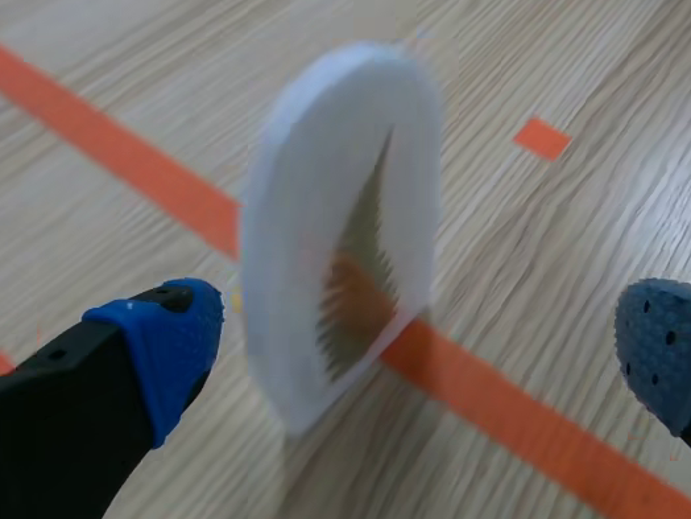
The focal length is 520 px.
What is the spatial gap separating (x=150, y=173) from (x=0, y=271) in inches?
2.41

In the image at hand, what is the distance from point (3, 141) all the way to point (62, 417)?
0.187 meters

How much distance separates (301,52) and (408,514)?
203 mm

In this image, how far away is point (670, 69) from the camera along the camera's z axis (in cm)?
24.0

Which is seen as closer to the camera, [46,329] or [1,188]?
[46,329]

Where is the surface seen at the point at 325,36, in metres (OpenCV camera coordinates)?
(-0.009, -0.107, 0.254)

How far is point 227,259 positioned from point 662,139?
187 millimetres

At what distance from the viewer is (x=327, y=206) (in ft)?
0.325

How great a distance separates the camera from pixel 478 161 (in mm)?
208

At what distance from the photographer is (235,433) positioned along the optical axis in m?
0.151

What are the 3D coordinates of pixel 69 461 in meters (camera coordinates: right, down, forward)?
(-0.039, 0.029, 0.075)

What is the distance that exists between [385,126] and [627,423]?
0.118 meters

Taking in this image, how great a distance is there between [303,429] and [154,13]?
0.220 metres

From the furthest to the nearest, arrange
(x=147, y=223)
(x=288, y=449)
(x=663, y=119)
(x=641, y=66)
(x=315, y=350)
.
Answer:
(x=641, y=66) > (x=663, y=119) > (x=147, y=223) > (x=288, y=449) > (x=315, y=350)

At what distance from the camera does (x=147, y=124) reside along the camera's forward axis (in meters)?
0.222

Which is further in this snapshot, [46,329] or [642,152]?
[642,152]

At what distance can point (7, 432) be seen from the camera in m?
0.064

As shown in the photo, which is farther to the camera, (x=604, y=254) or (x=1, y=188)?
(x=1, y=188)

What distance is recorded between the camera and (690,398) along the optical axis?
8.5cm

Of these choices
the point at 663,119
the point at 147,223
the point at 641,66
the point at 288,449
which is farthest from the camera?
the point at 641,66

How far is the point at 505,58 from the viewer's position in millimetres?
244

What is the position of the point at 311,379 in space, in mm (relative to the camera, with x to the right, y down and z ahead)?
(-8, 31, 133)

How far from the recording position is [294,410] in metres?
0.142
